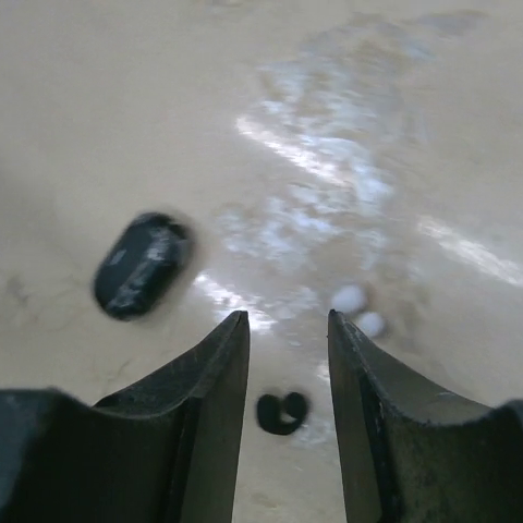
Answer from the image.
Operator: Give the pixel coordinates of a desk.
Robot: (478, 131)
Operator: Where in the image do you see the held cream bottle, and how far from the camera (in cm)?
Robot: The camera can't see the held cream bottle from here.
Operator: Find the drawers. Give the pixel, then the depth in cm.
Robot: I can't see the drawers here.
